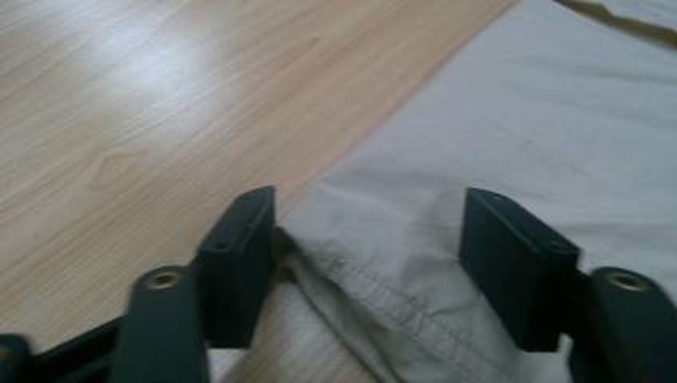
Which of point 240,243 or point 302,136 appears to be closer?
point 240,243

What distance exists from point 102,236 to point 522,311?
0.387 feet

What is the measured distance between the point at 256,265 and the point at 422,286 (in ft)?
0.133

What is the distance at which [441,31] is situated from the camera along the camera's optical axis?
0.556 ft

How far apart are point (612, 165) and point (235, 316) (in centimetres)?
13.5

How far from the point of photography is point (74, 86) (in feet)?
0.467

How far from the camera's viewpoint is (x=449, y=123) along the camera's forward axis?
0.441ft

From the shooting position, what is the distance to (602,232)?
103 millimetres

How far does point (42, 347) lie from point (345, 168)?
0.321 ft

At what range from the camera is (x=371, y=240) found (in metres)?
0.093

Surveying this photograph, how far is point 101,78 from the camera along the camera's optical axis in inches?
5.71

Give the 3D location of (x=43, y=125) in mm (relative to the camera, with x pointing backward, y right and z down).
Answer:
(-131, -112, -25)

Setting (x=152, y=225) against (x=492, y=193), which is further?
(x=152, y=225)

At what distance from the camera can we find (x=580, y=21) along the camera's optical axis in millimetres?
166

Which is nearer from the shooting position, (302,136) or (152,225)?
(152,225)

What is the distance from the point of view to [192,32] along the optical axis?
163 millimetres

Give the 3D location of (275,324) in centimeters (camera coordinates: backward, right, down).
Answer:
(-9.6, -1.7, 3.7)

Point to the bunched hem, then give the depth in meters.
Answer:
(384,280), 0.086 meters
